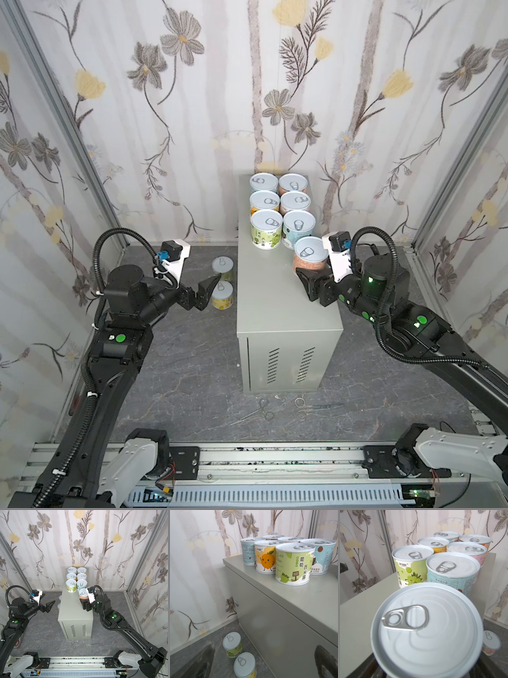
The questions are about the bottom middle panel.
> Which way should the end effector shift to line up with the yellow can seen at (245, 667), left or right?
left
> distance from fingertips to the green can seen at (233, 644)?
about 381 mm
